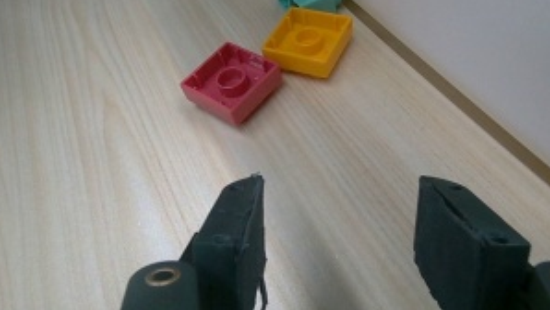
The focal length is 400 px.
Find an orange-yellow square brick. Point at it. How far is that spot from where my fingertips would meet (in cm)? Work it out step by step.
Where the fingertips would meet: at (337, 203), depth ≈ 11.2 cm
Orange-yellow square brick: at (305, 47), depth ≈ 18.1 cm
Forward = object depth - fingertip depth = 18.1 - 11.2 = 6.9 cm
Right of the fingertips ≈ -0.9 cm
Down from the fingertips ≈ -6.7 cm
Total distance = sqrt(forward^2 + right^2 + down^2) = sqrt(6.9^2 + (-0.9)^2 + (-6.7)^2) = 9.7 cm
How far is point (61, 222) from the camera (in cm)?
15.9
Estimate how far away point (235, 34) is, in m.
0.209
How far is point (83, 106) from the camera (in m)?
0.195
